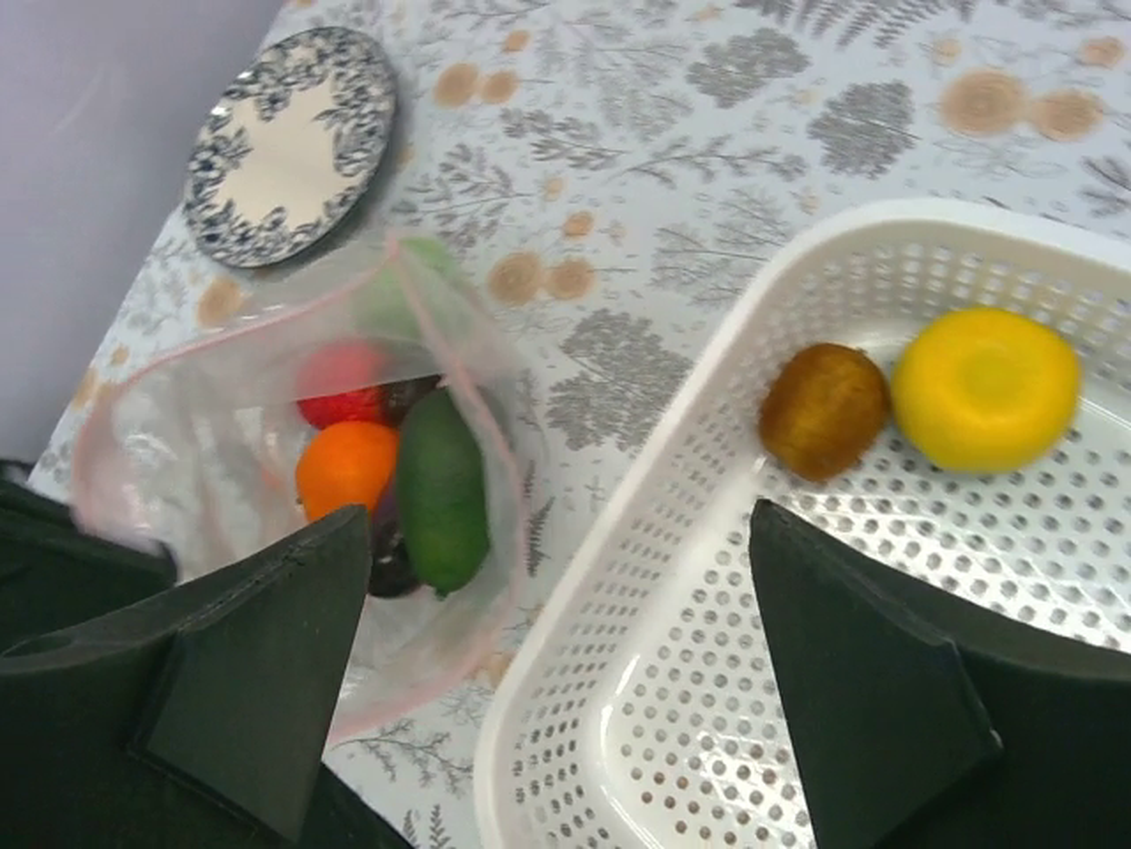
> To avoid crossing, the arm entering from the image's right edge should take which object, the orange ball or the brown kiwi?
The brown kiwi.
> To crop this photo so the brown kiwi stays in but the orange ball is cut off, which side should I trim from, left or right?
Left.
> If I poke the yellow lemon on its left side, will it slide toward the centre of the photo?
No.
